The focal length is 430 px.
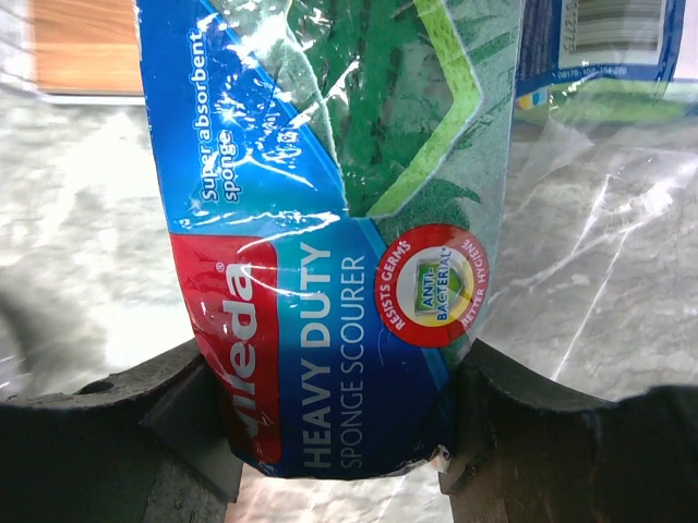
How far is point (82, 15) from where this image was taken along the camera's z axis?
187 mm

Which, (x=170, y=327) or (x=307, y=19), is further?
(x=170, y=327)

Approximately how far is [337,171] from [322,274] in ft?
0.063

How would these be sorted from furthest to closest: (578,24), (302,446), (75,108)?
1. (75,108)
2. (578,24)
3. (302,446)

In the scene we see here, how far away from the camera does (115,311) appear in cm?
21.8

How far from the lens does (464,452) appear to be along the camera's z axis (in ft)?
0.282

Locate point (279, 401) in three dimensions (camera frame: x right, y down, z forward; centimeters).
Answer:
(-1.6, 3.0, 9.0)

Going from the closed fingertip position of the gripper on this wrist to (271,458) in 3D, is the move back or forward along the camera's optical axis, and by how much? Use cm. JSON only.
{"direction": "back", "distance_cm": 5.3}

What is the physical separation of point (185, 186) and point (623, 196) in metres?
0.207

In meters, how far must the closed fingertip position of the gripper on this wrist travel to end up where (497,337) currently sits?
0.104

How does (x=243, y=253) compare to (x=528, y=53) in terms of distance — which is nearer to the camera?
(x=243, y=253)

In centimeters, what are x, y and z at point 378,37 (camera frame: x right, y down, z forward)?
(0.4, -3.8, 7.3)

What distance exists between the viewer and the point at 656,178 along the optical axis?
20.6cm

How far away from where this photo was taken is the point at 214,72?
0.240 ft

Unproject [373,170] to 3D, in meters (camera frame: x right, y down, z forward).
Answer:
(0.003, -0.016, 0.078)

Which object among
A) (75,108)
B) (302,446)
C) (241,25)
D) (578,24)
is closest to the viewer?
(241,25)

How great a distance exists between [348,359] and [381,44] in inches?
2.33

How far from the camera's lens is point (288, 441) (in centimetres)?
9.4

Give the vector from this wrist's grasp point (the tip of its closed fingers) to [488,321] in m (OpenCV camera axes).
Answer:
(0.071, 0.013, 0.067)

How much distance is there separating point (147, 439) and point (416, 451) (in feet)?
0.190

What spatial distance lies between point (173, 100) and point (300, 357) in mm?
53

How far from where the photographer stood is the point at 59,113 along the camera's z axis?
206mm

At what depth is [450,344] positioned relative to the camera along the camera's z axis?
90mm

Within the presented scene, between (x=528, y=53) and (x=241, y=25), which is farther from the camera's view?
(x=528, y=53)

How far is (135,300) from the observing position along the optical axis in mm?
217

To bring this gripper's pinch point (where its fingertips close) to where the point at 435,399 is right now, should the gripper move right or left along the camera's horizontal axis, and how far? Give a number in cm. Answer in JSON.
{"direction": "right", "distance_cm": 2.2}

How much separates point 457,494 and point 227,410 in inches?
2.08
